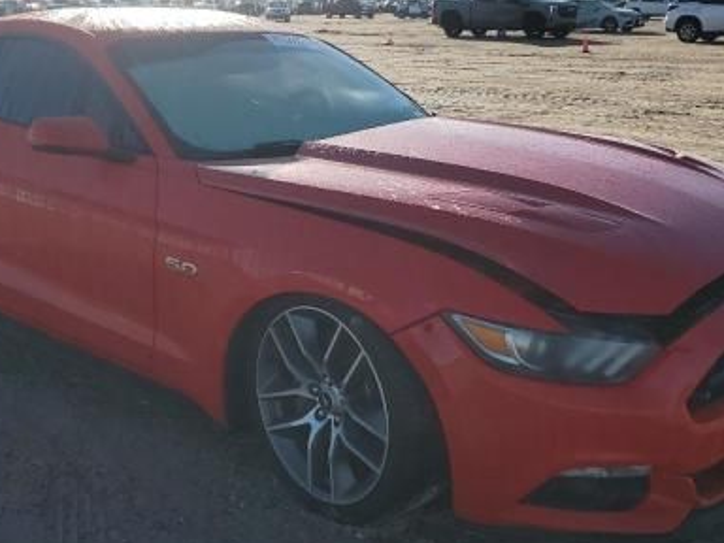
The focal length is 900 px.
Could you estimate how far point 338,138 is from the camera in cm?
356

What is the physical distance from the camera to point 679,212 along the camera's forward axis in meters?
2.90

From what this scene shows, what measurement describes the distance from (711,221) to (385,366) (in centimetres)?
114

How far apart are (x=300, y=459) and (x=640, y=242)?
1.30 meters

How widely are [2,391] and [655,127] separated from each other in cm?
898

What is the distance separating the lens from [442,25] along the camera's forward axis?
103ft

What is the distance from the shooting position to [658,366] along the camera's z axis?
8.02ft

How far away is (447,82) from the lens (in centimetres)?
1589

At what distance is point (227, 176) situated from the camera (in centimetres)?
306

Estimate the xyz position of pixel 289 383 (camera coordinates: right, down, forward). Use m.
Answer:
(-0.24, 0.38, 3.01)

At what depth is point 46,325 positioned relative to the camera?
3.65 metres

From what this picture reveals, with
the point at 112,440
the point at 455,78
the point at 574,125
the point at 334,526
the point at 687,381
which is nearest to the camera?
the point at 687,381

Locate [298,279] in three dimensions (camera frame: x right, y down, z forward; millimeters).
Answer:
(-194, 26, 2751)

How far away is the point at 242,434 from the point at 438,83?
12.9m

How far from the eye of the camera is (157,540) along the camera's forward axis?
2.89m

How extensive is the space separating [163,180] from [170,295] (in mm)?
408

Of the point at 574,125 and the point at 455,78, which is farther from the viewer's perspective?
the point at 455,78

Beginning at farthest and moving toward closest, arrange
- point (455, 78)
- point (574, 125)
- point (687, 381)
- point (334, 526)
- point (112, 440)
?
point (455, 78) > point (574, 125) > point (112, 440) > point (334, 526) > point (687, 381)

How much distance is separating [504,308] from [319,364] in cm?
70

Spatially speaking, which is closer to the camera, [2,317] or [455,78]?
[2,317]

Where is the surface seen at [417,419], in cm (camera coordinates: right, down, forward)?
(16, 43, 264)

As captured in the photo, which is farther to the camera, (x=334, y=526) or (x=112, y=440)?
(x=112, y=440)

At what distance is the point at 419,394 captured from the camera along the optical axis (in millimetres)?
2625
